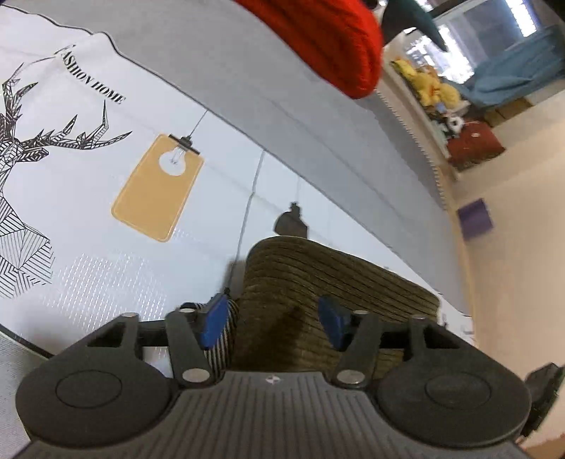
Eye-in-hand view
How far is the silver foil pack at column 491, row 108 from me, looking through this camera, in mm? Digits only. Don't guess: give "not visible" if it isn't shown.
not visible
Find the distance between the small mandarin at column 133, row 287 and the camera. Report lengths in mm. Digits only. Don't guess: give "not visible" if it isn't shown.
not visible
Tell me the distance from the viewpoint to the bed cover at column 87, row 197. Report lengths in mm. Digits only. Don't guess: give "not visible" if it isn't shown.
212
